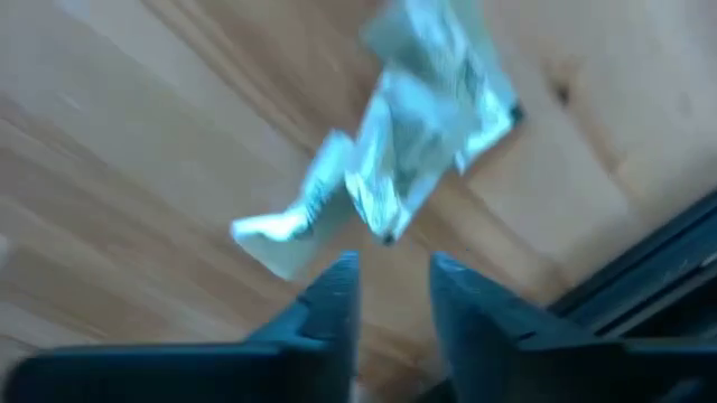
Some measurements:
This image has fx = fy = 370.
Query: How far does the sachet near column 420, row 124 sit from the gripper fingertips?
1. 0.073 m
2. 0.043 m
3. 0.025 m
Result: 2
